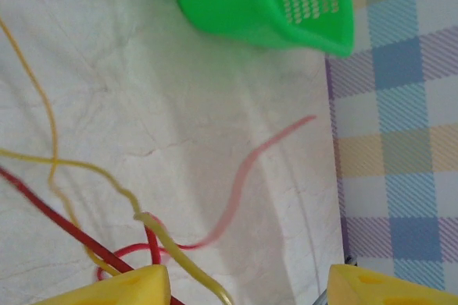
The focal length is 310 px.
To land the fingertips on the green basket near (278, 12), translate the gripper 0.023 metres to the right, 0.075 metres up and 0.172 metres forward.
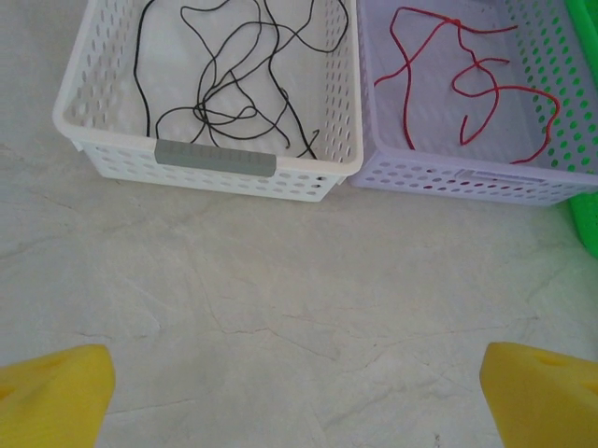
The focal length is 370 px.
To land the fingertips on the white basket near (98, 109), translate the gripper 0.154 metres to the left, 0.028 metres up and 0.231 metres forward.
